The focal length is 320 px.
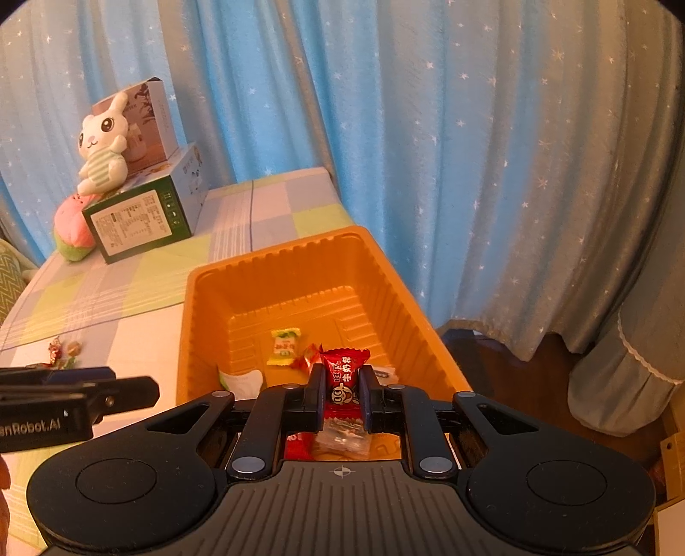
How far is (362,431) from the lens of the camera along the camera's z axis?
0.24 m

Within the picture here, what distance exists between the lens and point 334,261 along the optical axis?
38.4 centimetres

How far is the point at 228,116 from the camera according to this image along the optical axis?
0.68 m

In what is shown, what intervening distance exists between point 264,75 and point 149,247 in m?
0.51

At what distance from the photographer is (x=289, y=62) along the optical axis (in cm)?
56.0

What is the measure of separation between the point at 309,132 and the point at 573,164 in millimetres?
697

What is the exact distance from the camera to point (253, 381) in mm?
294

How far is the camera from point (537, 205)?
778 mm

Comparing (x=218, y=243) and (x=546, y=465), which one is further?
(x=218, y=243)

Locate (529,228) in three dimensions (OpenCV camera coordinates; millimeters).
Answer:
(571, -206, 840)

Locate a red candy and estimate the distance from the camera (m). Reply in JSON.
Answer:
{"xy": [343, 371], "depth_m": 0.137}

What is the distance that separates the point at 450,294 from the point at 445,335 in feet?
0.78

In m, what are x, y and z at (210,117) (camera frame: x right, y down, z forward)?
(-0.308, -0.424, 0.633)

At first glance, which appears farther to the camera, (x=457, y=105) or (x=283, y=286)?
(x=457, y=105)

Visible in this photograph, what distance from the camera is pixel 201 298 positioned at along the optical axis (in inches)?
13.18

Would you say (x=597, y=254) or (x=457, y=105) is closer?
(x=457, y=105)

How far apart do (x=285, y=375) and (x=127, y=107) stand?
0.60m

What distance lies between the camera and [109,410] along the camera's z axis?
0.12m
